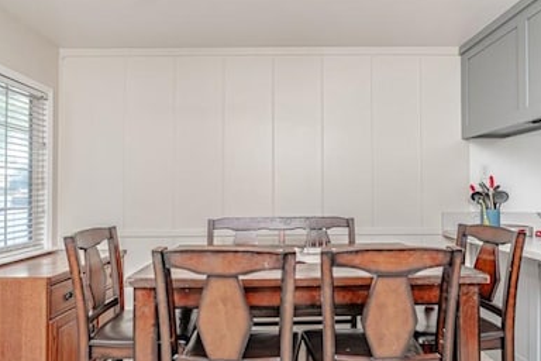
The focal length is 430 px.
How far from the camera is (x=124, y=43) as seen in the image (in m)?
3.52

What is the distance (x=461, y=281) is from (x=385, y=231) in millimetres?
1975

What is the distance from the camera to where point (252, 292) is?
5.66ft

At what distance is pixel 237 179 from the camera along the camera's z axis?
361cm

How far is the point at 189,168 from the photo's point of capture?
363cm

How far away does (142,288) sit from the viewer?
1.64 meters

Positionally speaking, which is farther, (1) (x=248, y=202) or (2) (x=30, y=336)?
(1) (x=248, y=202)

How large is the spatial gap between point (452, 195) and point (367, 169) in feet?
2.50

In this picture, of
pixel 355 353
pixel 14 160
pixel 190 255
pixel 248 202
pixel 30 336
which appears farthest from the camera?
pixel 248 202

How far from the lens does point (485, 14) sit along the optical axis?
9.52ft

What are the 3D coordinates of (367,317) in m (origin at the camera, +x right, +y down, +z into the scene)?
(0.33, 0.47, 1.46)

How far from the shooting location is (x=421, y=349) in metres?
1.87

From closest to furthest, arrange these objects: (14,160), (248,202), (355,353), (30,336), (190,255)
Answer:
(190,255), (355,353), (30,336), (14,160), (248,202)

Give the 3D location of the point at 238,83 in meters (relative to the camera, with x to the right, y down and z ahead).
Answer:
(-0.26, -0.81, 3.63)

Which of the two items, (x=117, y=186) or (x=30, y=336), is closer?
(x=30, y=336)

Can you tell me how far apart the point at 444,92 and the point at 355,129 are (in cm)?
83

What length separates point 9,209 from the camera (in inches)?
118

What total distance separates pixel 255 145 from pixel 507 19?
6.71 ft

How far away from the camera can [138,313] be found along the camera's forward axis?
1665 millimetres

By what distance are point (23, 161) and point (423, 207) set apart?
3.15 meters

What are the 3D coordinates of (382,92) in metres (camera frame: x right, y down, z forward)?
(0.95, -0.75, 3.62)

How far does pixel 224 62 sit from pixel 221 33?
38 cm
